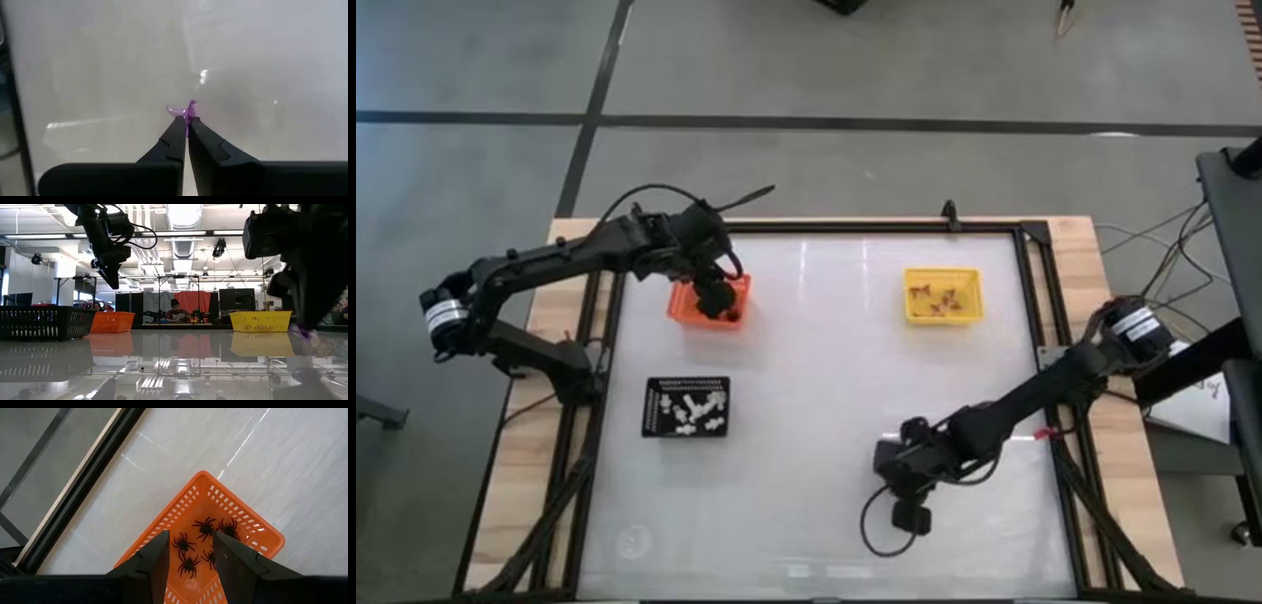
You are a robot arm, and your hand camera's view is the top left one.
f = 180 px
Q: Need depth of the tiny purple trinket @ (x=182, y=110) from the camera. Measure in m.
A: 0.125
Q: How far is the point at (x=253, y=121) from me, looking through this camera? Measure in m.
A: 0.112
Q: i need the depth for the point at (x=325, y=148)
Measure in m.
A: 0.102
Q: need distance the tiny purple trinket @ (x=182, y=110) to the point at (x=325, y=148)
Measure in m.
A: 0.088
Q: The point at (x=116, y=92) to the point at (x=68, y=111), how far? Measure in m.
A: 0.052
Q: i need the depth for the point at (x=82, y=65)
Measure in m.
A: 0.149
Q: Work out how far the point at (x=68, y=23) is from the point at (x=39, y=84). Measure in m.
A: 0.063
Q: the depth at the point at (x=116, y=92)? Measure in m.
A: 0.140
